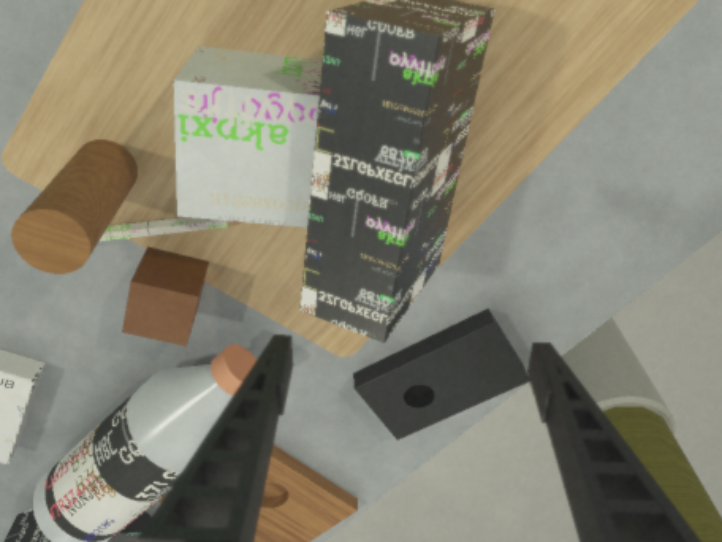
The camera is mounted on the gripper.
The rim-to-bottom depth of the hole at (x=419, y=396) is 12 millimetres.
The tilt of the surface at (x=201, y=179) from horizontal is 0°.
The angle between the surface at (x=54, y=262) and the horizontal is 0°.
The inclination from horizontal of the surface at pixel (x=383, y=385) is 1°.
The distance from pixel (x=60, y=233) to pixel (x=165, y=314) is 96 millimetres.
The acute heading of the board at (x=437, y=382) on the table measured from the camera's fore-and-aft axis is 62°.
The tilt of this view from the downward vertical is 33°.
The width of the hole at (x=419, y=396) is 22 millimetres.
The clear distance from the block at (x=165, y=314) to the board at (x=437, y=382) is 118 millimetres.
